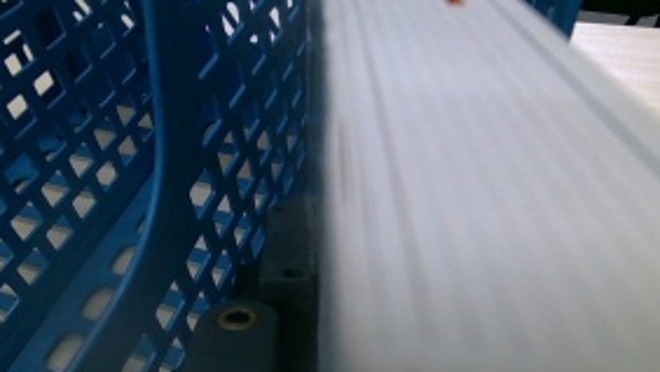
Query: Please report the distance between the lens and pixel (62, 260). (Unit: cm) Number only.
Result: 22.0
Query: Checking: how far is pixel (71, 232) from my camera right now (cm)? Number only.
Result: 22.5
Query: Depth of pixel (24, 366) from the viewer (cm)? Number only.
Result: 19.9
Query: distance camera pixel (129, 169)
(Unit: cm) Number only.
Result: 25.7
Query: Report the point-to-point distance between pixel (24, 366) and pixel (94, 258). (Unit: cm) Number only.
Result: 5.5
